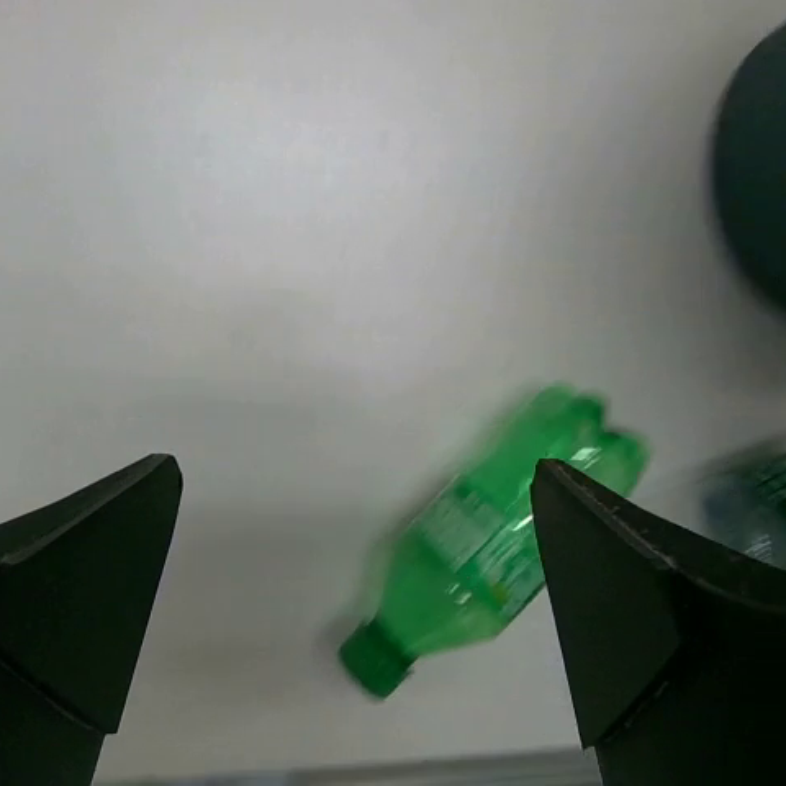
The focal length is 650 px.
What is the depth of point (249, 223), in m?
0.28
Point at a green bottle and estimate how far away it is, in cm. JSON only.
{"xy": [465, 573], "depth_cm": 25.9}
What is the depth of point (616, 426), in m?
0.33
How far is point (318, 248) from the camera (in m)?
0.29
